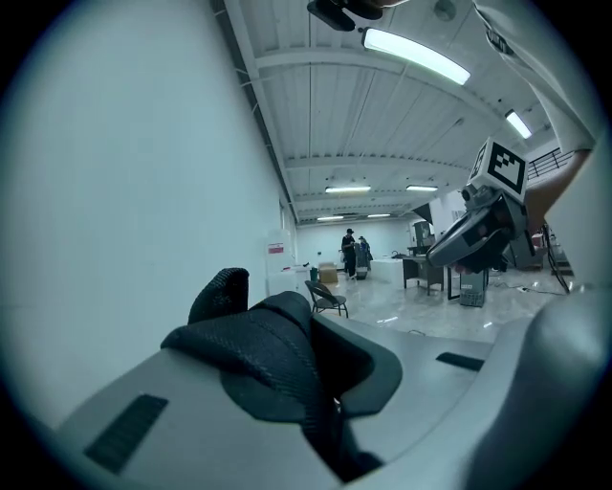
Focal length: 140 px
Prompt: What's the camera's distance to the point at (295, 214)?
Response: 175.8 inches

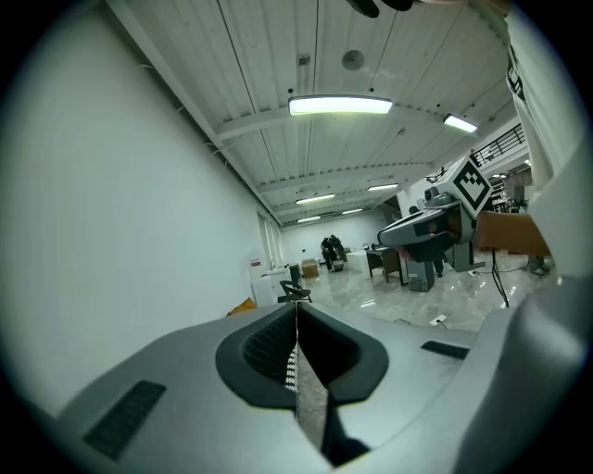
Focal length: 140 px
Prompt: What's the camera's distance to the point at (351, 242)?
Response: 208.7 inches

